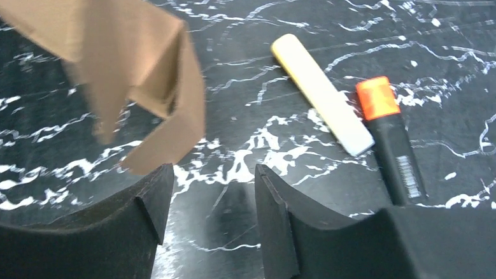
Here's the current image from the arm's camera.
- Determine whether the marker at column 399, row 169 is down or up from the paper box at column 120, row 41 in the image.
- down
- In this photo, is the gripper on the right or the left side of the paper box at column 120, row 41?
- right
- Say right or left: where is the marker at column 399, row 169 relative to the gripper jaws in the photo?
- right
